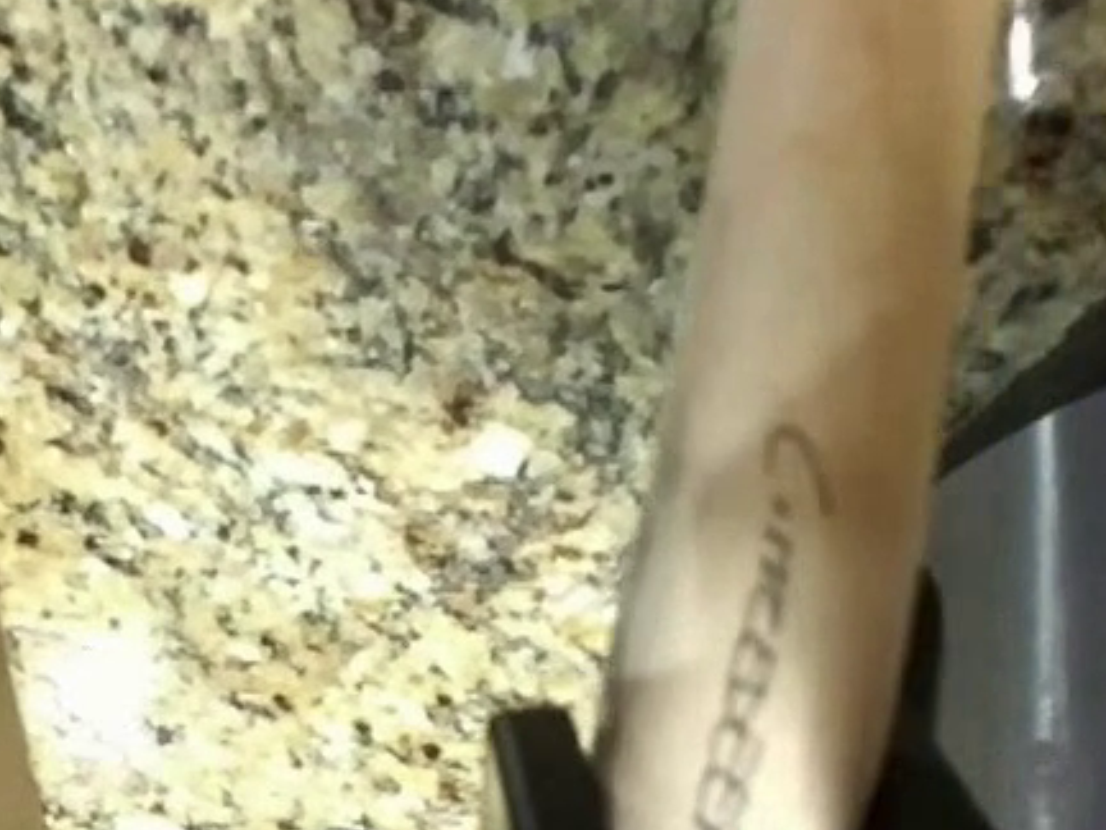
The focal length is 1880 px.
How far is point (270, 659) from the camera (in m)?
0.498
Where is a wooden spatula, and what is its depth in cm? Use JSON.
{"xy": [794, 462], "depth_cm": 14.3}
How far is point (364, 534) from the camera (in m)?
0.444
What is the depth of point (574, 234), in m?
0.352
